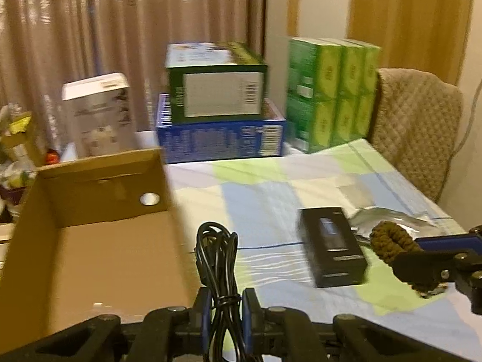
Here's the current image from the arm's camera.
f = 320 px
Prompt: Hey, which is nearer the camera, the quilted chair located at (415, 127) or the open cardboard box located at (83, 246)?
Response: the open cardboard box

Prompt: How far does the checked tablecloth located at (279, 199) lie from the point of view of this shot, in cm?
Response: 59.5 cm

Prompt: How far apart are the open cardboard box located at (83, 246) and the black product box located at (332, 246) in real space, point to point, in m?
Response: 0.395 m

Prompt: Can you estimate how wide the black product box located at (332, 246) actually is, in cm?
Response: 8.3 cm

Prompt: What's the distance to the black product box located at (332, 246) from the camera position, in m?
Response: 0.446 m

